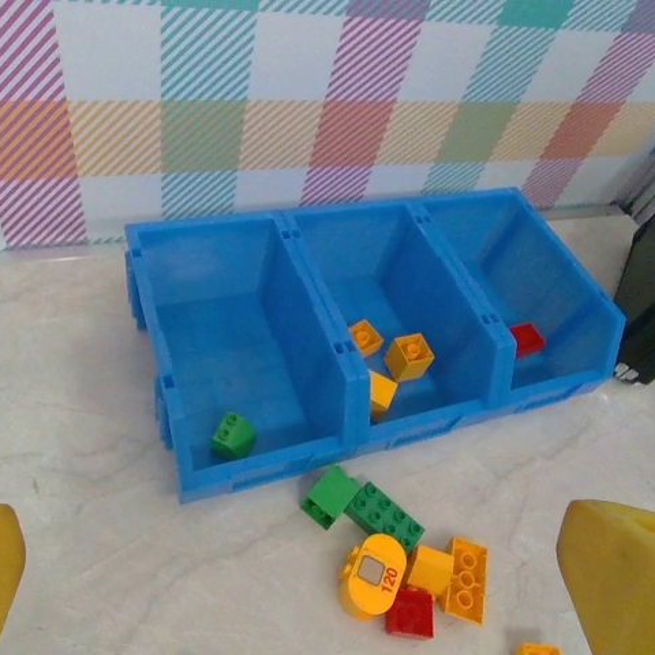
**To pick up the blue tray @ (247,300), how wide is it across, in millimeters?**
around 245 mm

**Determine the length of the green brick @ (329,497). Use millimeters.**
around 48 mm

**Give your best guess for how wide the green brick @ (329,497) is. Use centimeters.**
around 3 cm

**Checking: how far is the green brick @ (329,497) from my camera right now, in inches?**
around 18 in

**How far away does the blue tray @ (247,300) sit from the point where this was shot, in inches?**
around 24 in

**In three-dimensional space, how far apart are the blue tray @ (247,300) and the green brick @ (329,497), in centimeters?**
around 24 cm

